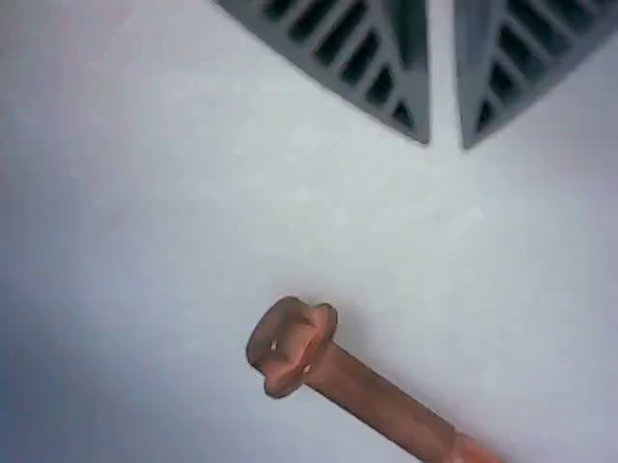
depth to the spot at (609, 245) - 19.1 centimetres
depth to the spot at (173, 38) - 22.1 centimetres
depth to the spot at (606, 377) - 17.2 centimetres
